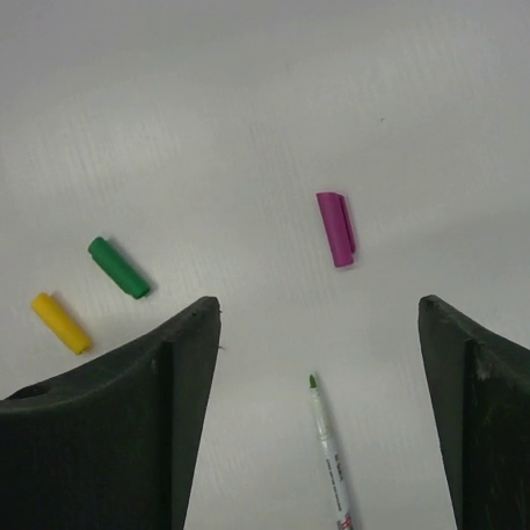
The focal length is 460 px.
Suppose the left side of the image were blacked out. Would the green cap @ [117, 268] be hidden?
yes
If the image is covered over from the bottom upward, is the green cap @ [117, 268] hidden before the white pen @ [326, 436]?
no
Which way, left or right in the camera's view, would the green cap @ [117, 268] move if kicked on the side turned away from the purple cap @ [333, 208]?
right
